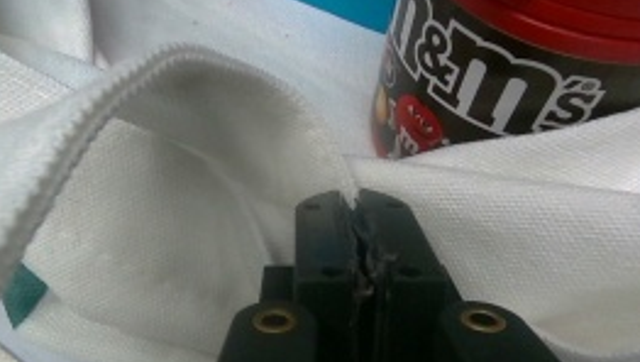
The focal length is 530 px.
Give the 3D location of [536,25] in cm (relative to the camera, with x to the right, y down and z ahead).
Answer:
(3.4, -2.5, 8.8)

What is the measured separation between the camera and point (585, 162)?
3.98 inches

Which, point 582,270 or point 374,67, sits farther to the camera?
point 374,67

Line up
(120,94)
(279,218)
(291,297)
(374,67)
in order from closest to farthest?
1. (120,94)
2. (291,297)
3. (279,218)
4. (374,67)

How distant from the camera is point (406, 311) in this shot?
0.071 m

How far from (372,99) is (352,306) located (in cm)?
10.0

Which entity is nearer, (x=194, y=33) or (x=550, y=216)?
(x=550, y=216)

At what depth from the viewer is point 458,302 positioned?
0.238 ft

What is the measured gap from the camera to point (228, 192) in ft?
0.361

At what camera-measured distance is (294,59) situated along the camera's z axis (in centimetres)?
16.9

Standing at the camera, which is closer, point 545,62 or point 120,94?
point 120,94

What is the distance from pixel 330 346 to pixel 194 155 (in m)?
0.049

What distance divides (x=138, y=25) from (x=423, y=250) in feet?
0.451

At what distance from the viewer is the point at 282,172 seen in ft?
0.307

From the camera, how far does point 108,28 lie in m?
0.172

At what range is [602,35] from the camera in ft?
0.280

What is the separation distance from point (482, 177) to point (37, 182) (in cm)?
7.7

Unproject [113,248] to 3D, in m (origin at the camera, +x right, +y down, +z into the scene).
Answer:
(-0.039, 0.013, 0.097)

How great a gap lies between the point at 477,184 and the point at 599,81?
0.026 m

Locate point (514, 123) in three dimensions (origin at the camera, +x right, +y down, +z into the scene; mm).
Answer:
(37, -11, 104)

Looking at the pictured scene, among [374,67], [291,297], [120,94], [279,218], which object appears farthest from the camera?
[374,67]

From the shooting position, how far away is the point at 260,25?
17.7 centimetres
